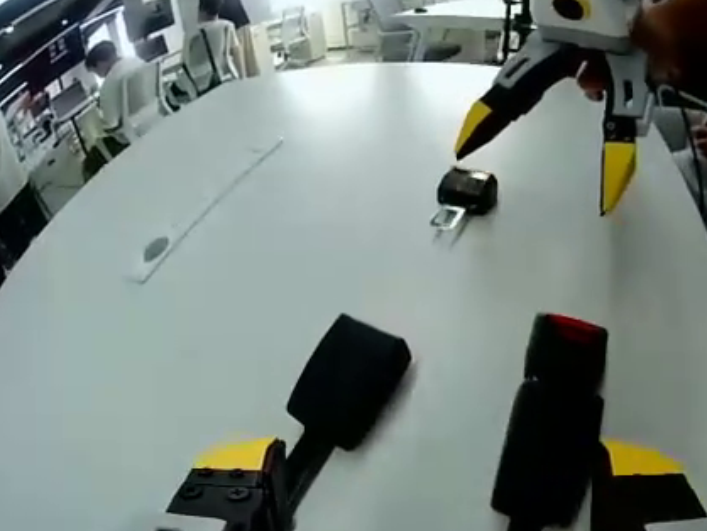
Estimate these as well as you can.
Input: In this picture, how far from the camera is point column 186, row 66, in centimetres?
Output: 232.4 centimetres
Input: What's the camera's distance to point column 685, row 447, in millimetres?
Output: 126 millimetres
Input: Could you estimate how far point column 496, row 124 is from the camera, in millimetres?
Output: 252 millimetres
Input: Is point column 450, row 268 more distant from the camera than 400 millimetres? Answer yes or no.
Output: no
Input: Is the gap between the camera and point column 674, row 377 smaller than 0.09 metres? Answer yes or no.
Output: no
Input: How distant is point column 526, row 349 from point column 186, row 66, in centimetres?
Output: 305.6 centimetres
